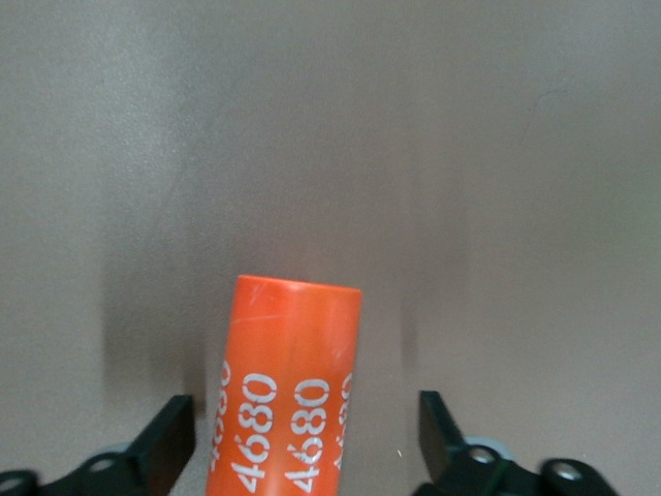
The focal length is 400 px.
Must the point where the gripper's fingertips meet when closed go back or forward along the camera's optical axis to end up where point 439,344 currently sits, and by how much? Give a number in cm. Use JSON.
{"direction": "forward", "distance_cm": 1.9}

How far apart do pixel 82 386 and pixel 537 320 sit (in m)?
0.20

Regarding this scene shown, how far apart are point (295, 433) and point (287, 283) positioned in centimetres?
4.7

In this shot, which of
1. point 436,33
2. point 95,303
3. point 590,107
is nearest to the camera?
point 95,303

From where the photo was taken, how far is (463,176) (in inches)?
7.54

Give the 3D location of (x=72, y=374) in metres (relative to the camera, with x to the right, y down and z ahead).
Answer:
(-0.096, 0.045, 0.146)

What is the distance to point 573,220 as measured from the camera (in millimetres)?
206

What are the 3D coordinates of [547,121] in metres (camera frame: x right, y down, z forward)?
(0.111, -0.068, 0.206)

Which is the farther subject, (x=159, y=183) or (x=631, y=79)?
(x=631, y=79)

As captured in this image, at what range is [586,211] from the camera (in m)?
0.21

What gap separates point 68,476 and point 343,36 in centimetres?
18.9

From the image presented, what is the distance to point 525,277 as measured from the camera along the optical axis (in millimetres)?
197

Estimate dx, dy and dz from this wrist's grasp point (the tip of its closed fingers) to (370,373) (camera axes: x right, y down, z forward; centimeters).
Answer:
(2.6, -1.0, 1.0)

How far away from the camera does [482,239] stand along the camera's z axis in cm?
19.2

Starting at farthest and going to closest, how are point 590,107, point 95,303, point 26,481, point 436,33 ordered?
point 590,107, point 436,33, point 95,303, point 26,481

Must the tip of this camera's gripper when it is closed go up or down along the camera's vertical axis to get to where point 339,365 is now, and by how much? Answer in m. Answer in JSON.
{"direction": "up", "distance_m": 0.024}

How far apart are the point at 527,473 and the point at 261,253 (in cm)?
11.7

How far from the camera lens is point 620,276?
212mm

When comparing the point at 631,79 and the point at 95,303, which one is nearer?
the point at 95,303

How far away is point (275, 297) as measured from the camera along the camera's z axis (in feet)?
0.43

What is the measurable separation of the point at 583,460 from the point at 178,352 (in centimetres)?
20.1

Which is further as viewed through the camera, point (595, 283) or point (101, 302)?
point (595, 283)

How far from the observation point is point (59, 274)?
147mm

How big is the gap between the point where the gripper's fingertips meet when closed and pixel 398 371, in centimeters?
4.2

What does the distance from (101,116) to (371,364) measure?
0.15 metres

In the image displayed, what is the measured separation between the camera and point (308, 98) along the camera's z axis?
0.17 m

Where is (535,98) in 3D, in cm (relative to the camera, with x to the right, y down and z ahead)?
(10.4, -7.9, 20.5)
